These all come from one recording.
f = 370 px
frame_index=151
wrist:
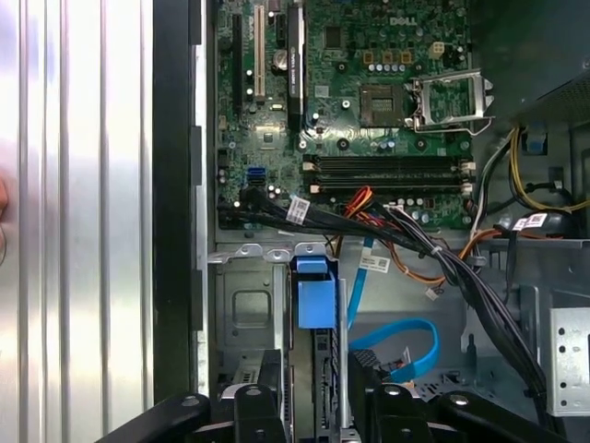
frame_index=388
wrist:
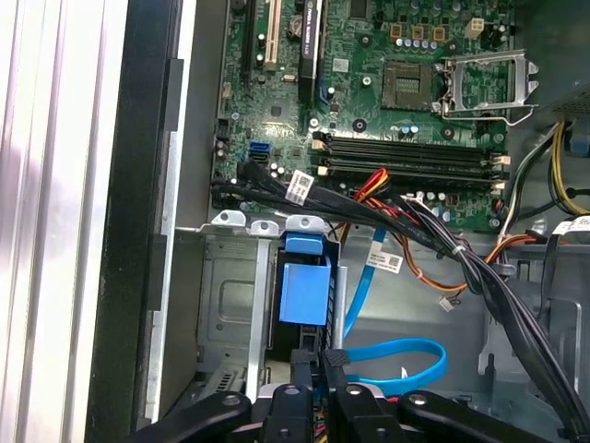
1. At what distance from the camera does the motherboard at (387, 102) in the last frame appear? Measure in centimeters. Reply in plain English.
The image puts the motherboard at (387, 102) in the last frame at a depth of 30.9 centimeters.
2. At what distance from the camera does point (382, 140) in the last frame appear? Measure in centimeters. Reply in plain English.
Point (382, 140) in the last frame is at a depth of 30.3 centimeters.
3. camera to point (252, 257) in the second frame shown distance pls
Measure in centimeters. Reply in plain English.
Point (252, 257) in the second frame shown lies at roughly 31.8 centimeters from the camera.
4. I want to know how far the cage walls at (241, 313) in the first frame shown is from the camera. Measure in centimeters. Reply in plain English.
The z-distance from the camera to the cage walls at (241, 313) in the first frame shown is 35.7 centimeters.
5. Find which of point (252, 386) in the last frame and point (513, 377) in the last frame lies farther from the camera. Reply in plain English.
Depth comparison of point (252, 386) in the last frame and point (513, 377) in the last frame: the farther is point (513, 377) in the last frame.
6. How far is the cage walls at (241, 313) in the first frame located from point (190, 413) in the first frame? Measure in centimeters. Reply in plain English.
Point (190, 413) in the first frame lies at a distance from the cage walls at (241, 313) in the first frame of about 26.1 centimeters.
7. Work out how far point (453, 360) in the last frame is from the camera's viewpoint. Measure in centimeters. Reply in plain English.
Point (453, 360) in the last frame is at a depth of 31.7 centimeters.
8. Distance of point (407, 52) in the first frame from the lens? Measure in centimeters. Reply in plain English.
Point (407, 52) in the first frame has a depth from the camera of 34.6 centimeters.
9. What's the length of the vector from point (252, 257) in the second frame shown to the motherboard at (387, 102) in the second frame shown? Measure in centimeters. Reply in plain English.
The distance of point (252, 257) in the second frame shown from the motherboard at (387, 102) in the second frame shown is about 17.5 centimeters.
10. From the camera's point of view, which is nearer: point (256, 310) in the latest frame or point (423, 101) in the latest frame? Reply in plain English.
Checking point (256, 310) in the latest frame against point (423, 101) in the latest frame, the one with less depth is point (256, 310) in the latest frame.
